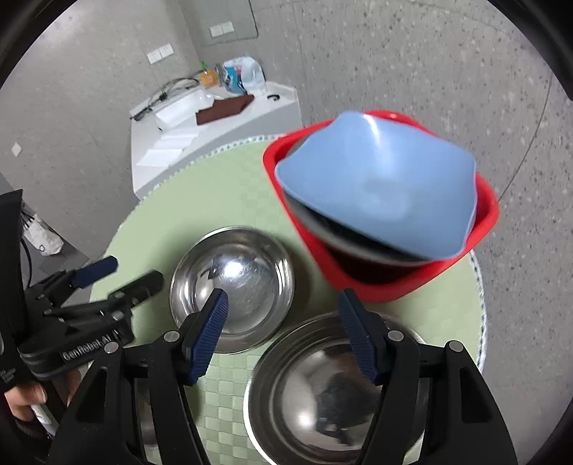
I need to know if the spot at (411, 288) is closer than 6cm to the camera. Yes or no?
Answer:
no
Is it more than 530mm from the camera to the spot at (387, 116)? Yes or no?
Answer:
no
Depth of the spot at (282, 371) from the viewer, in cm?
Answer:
14.1cm, roughly.
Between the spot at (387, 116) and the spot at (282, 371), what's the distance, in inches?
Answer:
The distance is about 12.4in.
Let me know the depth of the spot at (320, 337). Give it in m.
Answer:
0.146m.
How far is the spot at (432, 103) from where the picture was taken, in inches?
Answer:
Depth: 10.9in.
